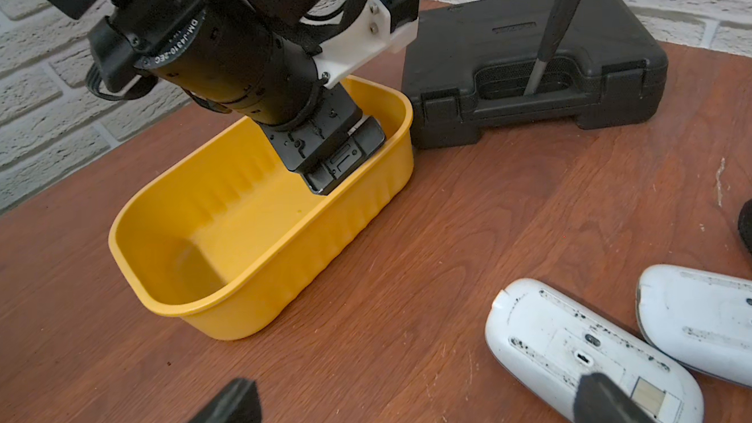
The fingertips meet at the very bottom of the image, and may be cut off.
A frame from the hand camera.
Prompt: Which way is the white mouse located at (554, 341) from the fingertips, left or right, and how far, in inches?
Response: That's 3.0 inches right.

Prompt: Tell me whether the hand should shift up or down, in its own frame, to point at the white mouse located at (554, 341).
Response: The gripper should go down.

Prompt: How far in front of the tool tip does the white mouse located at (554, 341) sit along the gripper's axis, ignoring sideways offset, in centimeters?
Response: 9.7 centimeters in the pointing direction.

